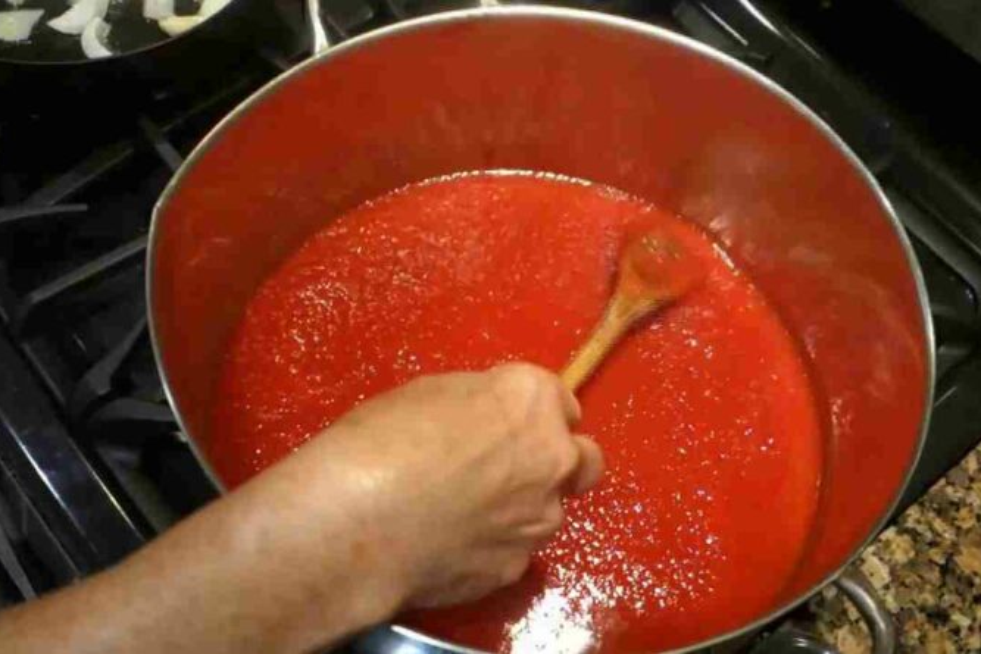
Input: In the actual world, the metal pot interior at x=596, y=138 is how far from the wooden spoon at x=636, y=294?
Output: Estimated: 0.081 m.
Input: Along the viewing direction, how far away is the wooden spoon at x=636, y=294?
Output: Close to 0.747 m.
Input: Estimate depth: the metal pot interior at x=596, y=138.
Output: Roughly 0.780 m.
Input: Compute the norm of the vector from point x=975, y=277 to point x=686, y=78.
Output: It's about 0.157 m.
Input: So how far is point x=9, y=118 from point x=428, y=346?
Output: That's roughly 0.203 m.
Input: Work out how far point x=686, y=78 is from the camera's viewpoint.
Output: Looks like 0.721 m.
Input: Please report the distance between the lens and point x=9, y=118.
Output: Close to 0.720 m.
